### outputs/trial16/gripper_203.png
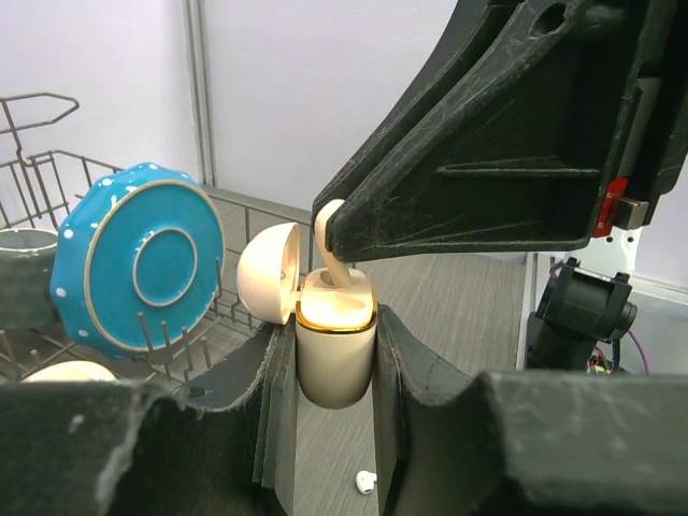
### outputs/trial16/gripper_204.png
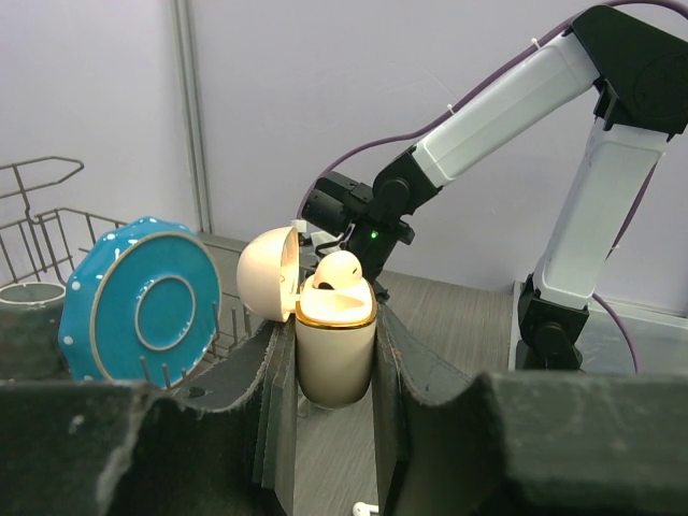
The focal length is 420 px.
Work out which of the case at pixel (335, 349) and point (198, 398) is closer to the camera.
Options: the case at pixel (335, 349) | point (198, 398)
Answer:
point (198, 398)
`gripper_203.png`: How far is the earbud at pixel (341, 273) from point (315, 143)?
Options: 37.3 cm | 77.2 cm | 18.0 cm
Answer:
77.2 cm
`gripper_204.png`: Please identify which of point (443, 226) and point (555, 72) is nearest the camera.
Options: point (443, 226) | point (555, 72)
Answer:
point (555, 72)
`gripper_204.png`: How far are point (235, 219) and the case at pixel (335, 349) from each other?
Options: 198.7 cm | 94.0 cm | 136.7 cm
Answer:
94.0 cm
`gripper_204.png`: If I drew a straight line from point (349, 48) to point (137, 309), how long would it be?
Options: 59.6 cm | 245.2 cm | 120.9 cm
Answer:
59.6 cm
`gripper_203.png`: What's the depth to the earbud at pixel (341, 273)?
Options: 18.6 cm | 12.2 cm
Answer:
12.2 cm
